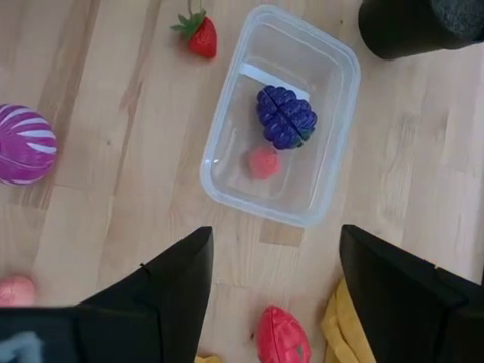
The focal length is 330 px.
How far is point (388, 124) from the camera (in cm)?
38.8
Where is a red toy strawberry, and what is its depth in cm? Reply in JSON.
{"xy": [197, 29], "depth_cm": 28.0}
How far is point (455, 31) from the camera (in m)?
0.290
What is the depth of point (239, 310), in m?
0.316
